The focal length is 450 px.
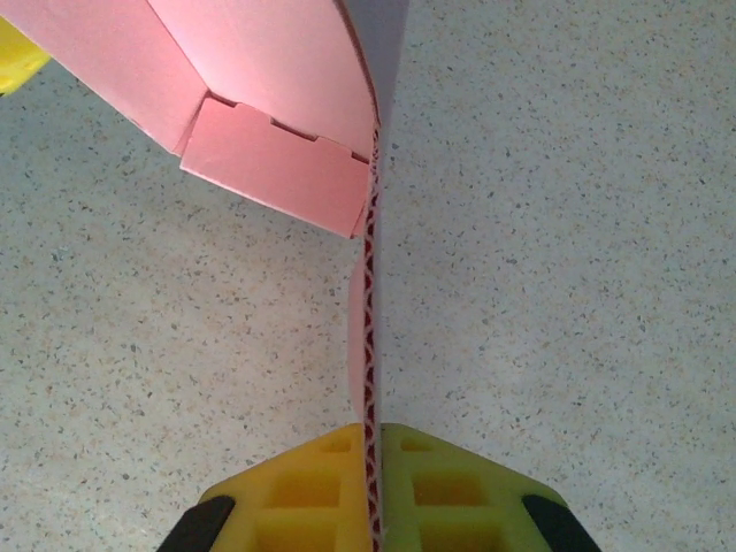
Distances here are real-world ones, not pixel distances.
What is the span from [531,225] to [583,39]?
5.78 inches

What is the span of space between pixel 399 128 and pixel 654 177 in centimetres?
18.6

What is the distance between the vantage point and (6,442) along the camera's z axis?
25.7 cm

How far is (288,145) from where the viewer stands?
0.221 meters

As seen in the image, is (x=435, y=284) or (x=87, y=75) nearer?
(x=87, y=75)

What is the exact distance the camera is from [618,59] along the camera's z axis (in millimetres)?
325

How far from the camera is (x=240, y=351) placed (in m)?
0.276

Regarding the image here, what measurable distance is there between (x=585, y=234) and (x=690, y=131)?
11.6 centimetres

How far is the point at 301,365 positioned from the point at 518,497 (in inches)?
8.92

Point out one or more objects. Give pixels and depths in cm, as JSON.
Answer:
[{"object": "speckled table", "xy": [576, 231], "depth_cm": 30.7}, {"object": "paper box", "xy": [289, 68], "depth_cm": 16.2}]

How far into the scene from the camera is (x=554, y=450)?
289 mm

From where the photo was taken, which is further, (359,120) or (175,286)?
(175,286)

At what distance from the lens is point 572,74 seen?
0.320 metres

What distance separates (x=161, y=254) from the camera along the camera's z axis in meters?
0.277

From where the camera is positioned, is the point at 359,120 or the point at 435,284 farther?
the point at 435,284

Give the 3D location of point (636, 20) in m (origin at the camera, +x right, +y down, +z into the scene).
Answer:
(0.198, -0.193, 0.330)

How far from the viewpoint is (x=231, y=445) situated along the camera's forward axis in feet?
0.883

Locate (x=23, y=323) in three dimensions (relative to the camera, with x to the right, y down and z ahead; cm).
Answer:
(-20.6, 2.6, 26.4)
